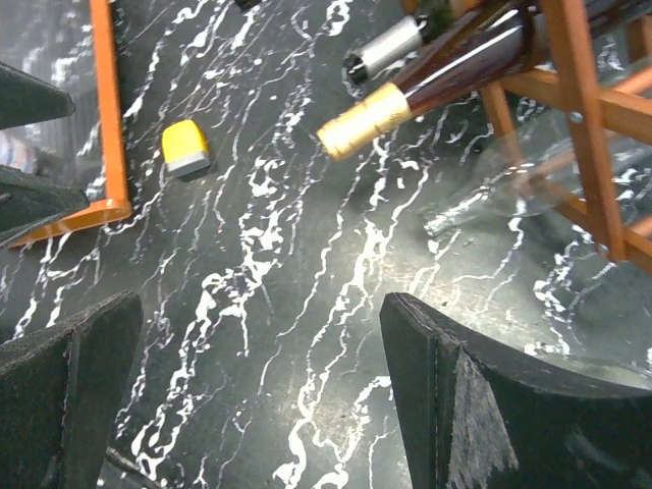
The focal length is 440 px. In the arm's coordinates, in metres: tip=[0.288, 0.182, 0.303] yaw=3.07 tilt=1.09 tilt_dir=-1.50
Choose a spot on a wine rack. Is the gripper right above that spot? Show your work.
Wine rack: pixel (581, 123)
Spot straight below the gripper: (353, 325)
Error right in the image ≈ 0.155 m
Error up in the image ≈ 0.109 m
Image right, in the arm's axes = (cos(yaw), sin(yaw)) = (cos(3.07), sin(3.07)) = (-0.997, 0.072)
Image up, in the arm's axes = (-sin(yaw), cos(yaw)) = (-0.072, -0.997)
Move = error right · image right + error up · image up = 0.155 · (-0.997, 0.072) + 0.109 · (-0.072, -0.997) = (-0.162, -0.098) m
Target = tip + move = (0.288, 0.182) + (-0.162, -0.098) = (0.126, 0.084) m
Distance to move = √((-0.162)² + (-0.098)²) = 0.189 m
Lined up (within 0.02 m)? 0.189 ≥ 0.02, so no
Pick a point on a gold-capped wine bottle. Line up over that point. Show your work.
Gold-capped wine bottle: pixel (423, 88)
Spot straight below the gripper: (353, 325)
Error right in the image ≈ 0.068 m
Error up in the image ≈ 0.152 m
Image right, in the arm's axes = (cos(yaw), sin(yaw)) = (cos(3.07), sin(3.07)) = (-0.997, 0.072)
Image up, in the arm's axes = (-sin(yaw), cos(yaw)) = (-0.072, -0.997)
Move = error right · image right + error up · image up = 0.068 · (-0.997, 0.072) + 0.152 · (-0.072, -0.997) = (-0.079, -0.147) m
Target = tip + move = (0.288, 0.182) + (-0.079, -0.147) = (0.209, 0.035) m
Distance to move = √((-0.079)² + (-0.147)²) = 0.167 m
Lined up already (within 0.02 m)? 0.167 ≥ 0.02, so no
